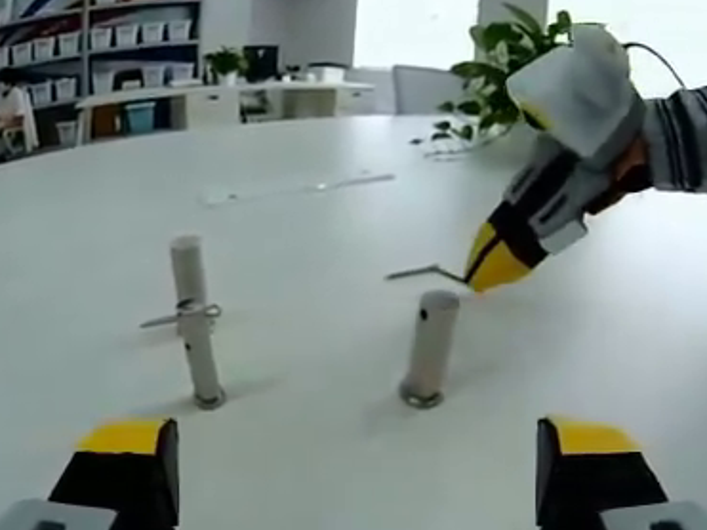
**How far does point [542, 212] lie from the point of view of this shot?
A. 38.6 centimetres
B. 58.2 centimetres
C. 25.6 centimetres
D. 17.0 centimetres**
C. 25.6 centimetres

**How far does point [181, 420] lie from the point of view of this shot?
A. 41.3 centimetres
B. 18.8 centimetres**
B. 18.8 centimetres

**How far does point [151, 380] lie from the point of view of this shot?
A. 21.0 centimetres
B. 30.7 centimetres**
A. 21.0 centimetres

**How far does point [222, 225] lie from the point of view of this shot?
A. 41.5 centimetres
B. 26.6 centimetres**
A. 41.5 centimetres

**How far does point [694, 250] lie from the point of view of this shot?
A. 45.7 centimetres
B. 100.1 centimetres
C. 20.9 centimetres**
A. 45.7 centimetres

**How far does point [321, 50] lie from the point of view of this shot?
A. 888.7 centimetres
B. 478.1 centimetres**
B. 478.1 centimetres

